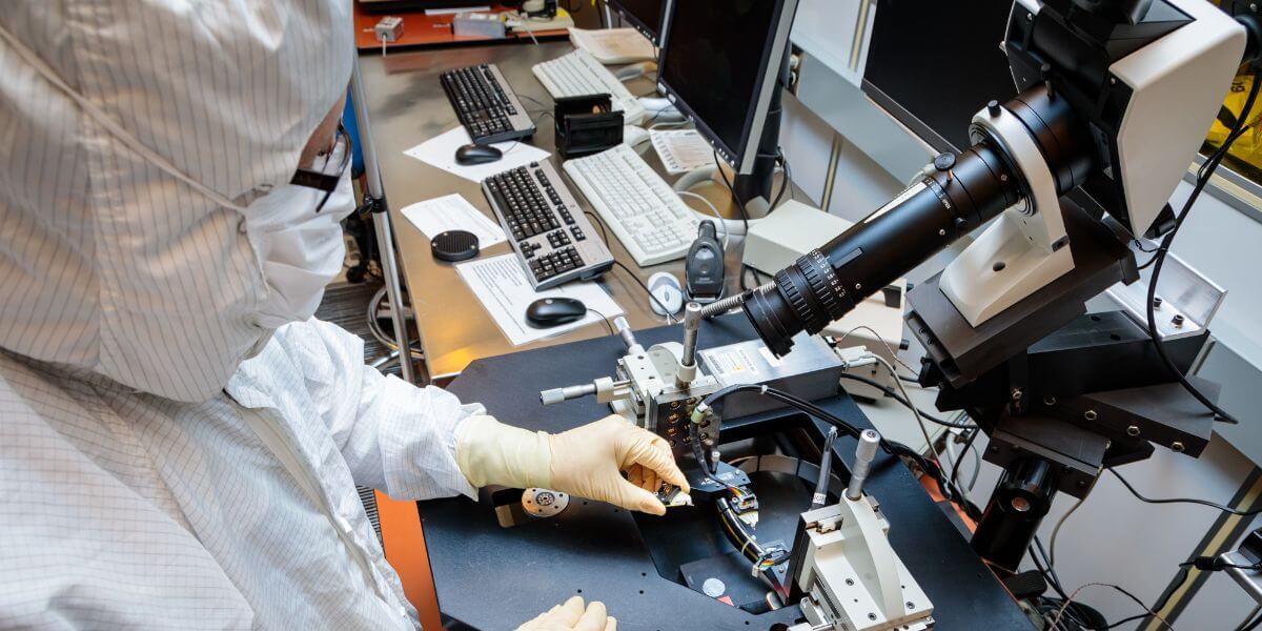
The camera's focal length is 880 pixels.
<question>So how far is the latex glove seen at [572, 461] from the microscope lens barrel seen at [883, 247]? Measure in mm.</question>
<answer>Around 350mm.</answer>
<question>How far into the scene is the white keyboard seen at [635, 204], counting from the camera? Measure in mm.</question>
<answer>Around 1347mm.</answer>
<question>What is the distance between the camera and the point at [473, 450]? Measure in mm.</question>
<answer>Around 867mm.</answer>
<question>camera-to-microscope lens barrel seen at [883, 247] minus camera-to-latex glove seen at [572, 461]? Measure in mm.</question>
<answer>Around -117mm.</answer>
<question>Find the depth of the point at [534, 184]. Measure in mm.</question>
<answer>Around 1361mm.</answer>
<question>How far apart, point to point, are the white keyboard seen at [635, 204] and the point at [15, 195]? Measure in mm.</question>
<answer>Around 918mm.</answer>
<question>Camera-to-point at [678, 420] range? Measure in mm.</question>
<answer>Around 854mm.</answer>
